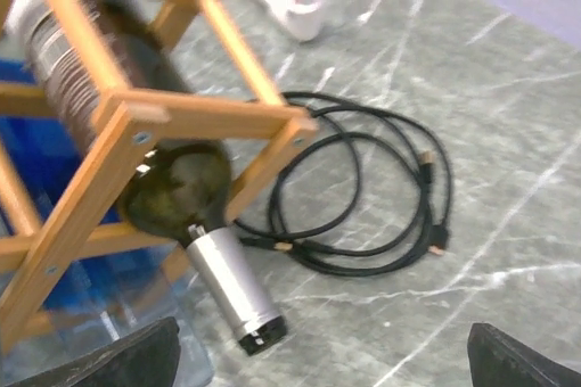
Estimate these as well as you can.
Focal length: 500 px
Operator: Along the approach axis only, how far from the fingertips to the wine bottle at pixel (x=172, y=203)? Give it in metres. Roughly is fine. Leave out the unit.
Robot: 0.11
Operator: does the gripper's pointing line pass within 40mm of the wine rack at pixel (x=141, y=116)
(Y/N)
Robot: N
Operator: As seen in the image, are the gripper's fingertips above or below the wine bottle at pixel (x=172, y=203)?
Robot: below
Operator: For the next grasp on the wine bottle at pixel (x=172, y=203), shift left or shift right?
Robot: left
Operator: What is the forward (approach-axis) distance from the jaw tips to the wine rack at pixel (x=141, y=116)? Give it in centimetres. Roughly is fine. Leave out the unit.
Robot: 9
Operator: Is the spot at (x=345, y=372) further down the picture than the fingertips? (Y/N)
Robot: Y
